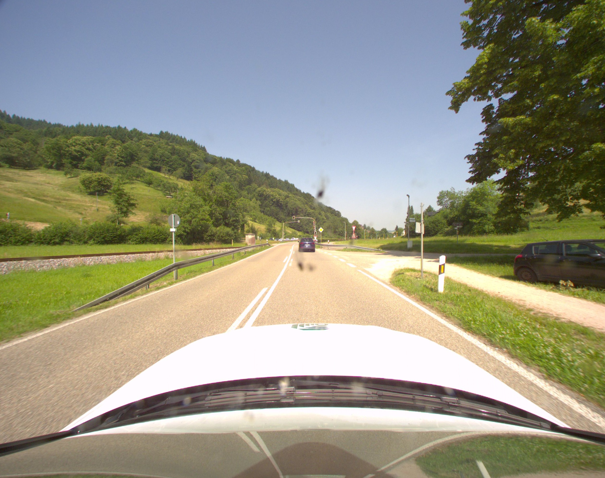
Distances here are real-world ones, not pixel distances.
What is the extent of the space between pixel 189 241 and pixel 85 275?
141 feet

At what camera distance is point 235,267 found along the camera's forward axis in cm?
1277

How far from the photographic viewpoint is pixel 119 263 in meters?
19.1

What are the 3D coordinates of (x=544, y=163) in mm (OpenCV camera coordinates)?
(11667, -3611, 11091)

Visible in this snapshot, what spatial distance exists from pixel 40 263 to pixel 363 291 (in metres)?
22.5

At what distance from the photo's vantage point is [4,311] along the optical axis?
241 inches

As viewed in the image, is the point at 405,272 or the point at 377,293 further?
the point at 405,272

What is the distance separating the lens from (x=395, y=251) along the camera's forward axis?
2453cm

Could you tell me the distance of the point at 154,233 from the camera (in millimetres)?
47965

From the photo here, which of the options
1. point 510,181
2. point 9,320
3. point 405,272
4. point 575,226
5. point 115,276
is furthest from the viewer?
point 575,226

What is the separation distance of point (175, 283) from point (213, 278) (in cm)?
136

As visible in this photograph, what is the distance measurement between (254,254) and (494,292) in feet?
60.2

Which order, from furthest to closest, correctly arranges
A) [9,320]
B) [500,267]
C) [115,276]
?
1. [115,276]
2. [500,267]
3. [9,320]

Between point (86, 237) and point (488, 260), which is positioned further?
point (86, 237)

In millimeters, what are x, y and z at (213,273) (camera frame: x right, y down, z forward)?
(-4292, 1639, 10430)

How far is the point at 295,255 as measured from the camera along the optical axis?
2039cm

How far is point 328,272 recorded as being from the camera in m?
10.1

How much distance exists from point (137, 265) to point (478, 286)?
2059 centimetres

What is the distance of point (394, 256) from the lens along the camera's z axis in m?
18.9

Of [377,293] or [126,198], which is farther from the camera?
[126,198]

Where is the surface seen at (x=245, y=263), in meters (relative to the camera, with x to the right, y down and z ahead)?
(-3.97, 1.64, 14.65)

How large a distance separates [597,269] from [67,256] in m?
30.9

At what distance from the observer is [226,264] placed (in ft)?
45.0
